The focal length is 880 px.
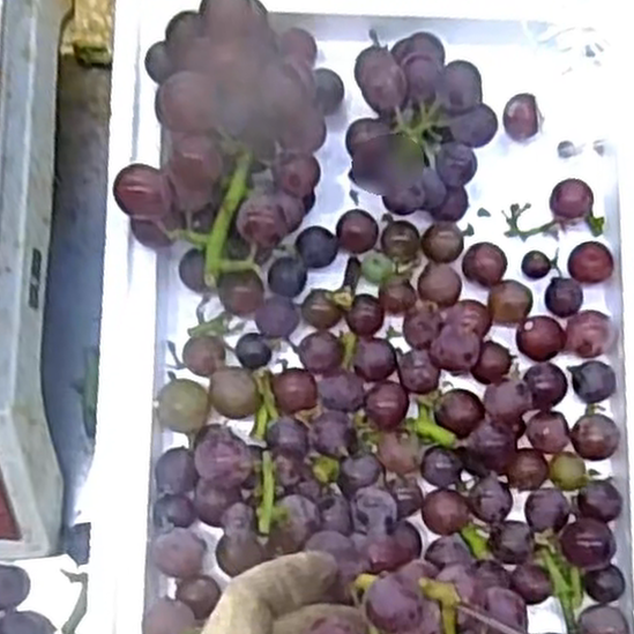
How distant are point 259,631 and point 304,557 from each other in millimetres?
40

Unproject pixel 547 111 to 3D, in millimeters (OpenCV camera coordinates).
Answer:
(134, -117, 516)

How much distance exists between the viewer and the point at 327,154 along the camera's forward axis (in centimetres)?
51.3

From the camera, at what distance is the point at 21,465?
0.43 metres

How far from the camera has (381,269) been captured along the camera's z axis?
0.49 meters

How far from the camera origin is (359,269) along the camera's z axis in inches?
19.48

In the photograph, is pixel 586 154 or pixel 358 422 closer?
pixel 358 422

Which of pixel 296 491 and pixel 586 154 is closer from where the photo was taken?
pixel 296 491

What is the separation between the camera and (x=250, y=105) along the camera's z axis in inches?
17.20

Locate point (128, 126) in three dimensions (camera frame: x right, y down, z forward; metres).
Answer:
(-0.099, -0.100, 0.492)

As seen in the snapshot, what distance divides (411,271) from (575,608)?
204 millimetres

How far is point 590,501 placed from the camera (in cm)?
45.2

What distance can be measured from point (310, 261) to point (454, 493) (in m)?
0.15

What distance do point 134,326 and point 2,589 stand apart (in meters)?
0.15

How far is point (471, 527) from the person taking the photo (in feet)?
1.50

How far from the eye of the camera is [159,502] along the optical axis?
44.9 centimetres

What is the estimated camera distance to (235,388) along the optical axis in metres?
0.46

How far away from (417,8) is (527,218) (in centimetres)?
13.6

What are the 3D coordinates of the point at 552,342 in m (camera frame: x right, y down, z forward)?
(0.128, 0.014, 0.469)

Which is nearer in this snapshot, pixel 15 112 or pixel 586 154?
pixel 15 112

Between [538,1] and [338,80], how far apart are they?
120mm
